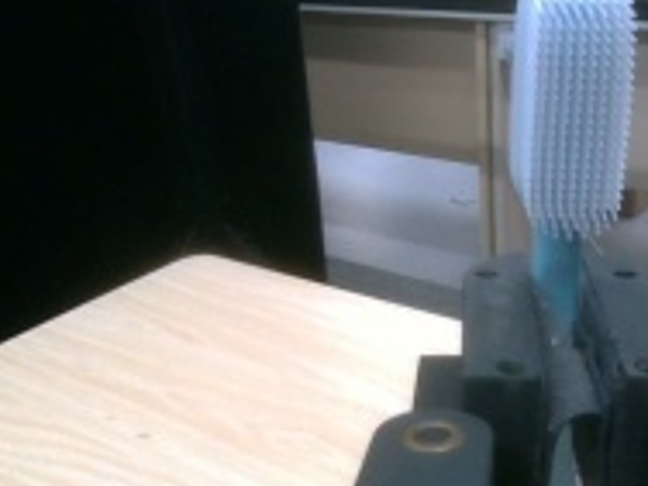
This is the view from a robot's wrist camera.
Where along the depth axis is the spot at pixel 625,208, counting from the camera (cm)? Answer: Approximately 203.2 cm.
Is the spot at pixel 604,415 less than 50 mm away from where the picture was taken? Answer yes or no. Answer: No.
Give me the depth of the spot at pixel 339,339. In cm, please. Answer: Approximately 53.8 cm.
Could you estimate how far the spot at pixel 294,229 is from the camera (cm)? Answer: Approximately 152.4 cm.
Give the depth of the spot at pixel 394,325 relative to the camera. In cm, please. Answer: Approximately 54.3 cm.
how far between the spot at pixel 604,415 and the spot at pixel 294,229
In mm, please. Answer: Approximately 1451 mm.
